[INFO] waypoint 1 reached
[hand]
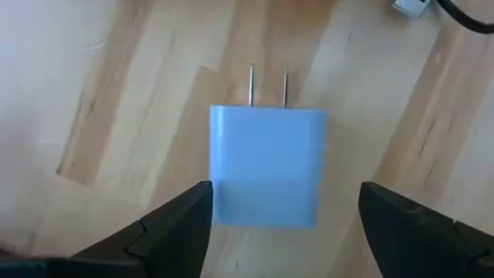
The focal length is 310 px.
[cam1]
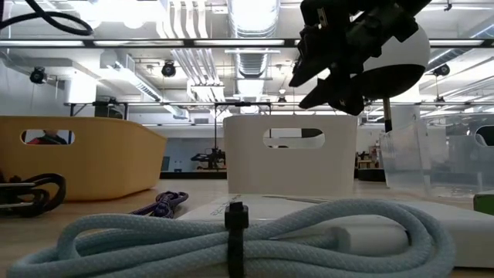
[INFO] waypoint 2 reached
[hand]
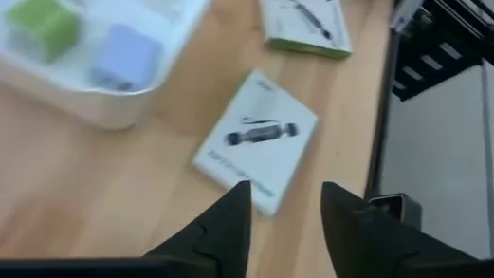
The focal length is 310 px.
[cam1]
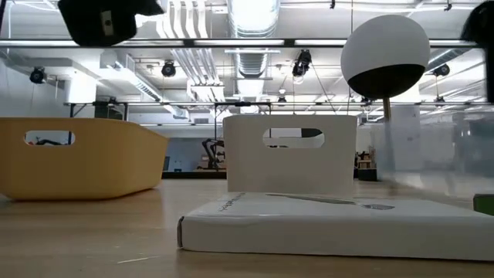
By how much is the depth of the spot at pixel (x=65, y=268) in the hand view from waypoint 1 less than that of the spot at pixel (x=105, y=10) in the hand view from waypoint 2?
23.3cm

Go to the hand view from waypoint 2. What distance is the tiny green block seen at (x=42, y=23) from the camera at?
21.6cm

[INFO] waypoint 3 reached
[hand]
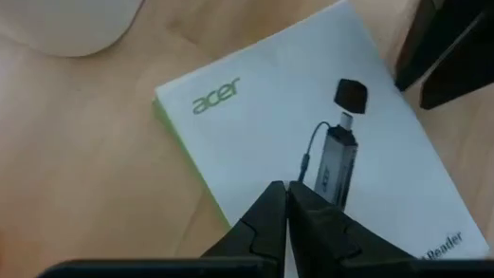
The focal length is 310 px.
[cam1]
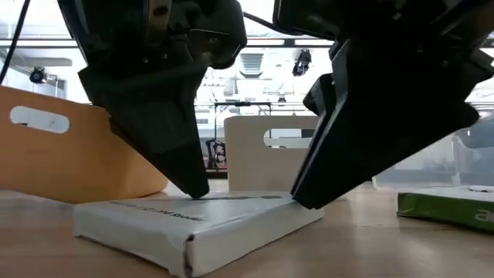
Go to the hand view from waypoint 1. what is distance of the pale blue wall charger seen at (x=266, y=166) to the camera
10.7cm

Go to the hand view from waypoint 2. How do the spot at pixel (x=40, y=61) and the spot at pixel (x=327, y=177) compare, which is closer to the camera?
the spot at pixel (x=40, y=61)

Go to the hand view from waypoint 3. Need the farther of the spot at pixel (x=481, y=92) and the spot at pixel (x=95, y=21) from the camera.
the spot at pixel (x=481, y=92)

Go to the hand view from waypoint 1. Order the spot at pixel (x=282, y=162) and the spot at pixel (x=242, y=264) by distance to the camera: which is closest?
the spot at pixel (x=282, y=162)

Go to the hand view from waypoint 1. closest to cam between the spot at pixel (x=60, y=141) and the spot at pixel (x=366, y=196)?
the spot at pixel (x=366, y=196)

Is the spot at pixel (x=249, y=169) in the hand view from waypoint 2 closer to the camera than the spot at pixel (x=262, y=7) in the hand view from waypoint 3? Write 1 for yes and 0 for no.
0

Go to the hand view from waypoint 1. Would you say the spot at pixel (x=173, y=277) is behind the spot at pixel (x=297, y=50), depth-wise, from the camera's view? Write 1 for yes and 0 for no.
0

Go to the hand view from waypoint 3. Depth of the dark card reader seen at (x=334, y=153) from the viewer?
12.2cm

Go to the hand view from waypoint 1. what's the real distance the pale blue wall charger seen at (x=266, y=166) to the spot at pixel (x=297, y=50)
5.5cm

